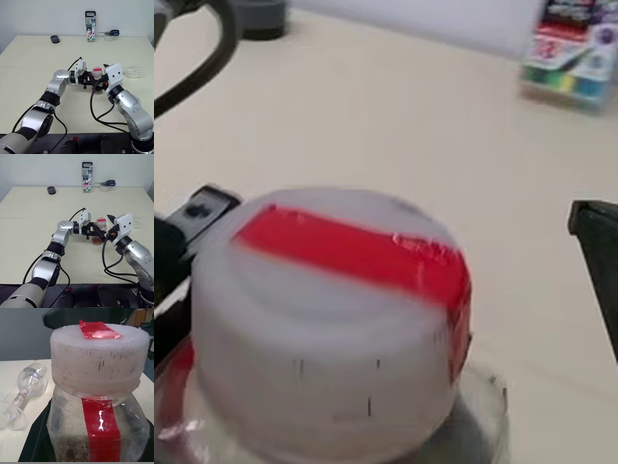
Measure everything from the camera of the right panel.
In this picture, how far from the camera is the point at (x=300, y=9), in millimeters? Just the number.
712
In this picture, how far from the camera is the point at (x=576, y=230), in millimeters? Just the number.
111
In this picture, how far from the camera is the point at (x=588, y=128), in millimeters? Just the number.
563
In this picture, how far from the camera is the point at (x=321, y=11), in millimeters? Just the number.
711
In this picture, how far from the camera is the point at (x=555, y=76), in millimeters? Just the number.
568
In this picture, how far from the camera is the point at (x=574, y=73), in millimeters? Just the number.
563
